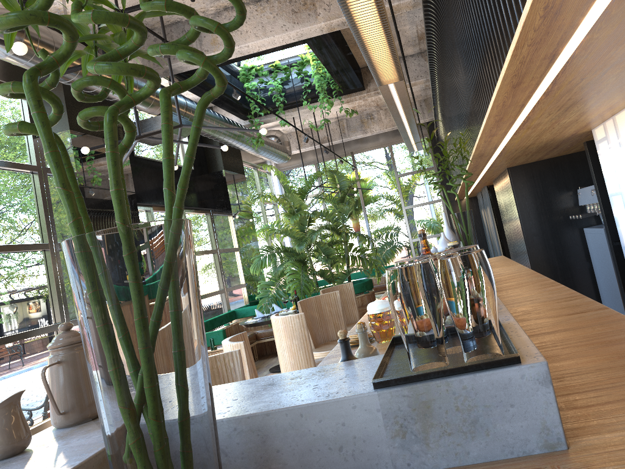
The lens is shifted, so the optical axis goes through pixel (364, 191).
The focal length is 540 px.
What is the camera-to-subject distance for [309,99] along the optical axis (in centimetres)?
911

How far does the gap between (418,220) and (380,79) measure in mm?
10479

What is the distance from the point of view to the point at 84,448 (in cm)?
103

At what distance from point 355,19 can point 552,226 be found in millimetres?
5297

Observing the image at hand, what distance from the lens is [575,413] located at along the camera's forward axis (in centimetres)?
108

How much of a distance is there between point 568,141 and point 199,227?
20.4ft

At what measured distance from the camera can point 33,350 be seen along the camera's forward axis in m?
5.10

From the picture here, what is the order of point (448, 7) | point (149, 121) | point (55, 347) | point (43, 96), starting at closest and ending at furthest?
point (43, 96), point (55, 347), point (448, 7), point (149, 121)

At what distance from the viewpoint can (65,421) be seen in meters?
1.23

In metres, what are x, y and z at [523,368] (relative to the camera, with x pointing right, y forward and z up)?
(0.28, 0.95, -0.31)

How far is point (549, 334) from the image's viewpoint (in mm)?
1787

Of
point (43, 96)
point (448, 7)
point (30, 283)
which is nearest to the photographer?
point (43, 96)

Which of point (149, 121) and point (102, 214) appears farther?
point (149, 121)

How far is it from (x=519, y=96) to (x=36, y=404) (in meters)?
5.05

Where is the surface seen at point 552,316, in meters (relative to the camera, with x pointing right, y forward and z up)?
(0.72, 2.06, -0.48)

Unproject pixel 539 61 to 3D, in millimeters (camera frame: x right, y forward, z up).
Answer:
(699, 2158, 514)

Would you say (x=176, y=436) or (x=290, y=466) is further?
(x=290, y=466)

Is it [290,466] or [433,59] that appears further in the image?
[433,59]

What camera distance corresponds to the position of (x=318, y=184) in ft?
44.9

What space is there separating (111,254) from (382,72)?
2176 millimetres

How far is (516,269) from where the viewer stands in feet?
13.1

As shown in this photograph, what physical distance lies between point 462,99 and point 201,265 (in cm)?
570

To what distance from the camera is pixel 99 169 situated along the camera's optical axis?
599cm
